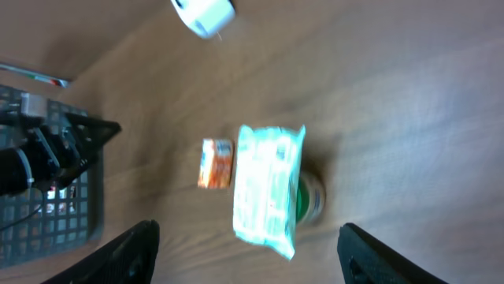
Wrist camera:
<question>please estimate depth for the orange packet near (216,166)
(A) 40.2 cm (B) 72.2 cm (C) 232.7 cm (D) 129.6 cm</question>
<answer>A</answer>
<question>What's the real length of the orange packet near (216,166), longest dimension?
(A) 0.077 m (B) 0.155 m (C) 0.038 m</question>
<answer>A</answer>
